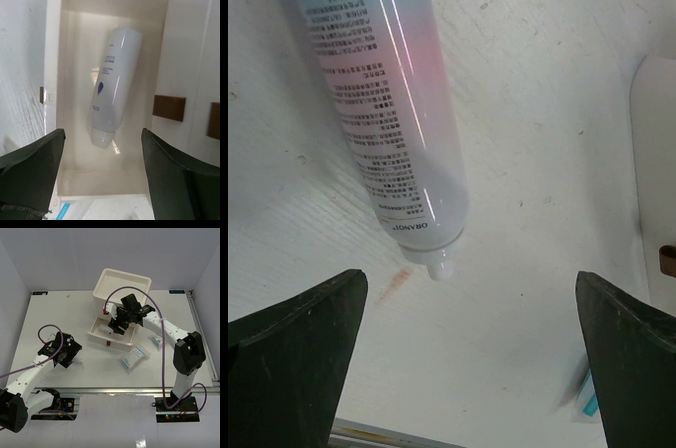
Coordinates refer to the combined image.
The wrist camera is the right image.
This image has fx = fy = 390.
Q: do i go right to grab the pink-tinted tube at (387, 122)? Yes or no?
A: no
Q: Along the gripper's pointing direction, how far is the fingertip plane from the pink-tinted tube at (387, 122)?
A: About 0.037 metres along the axis.
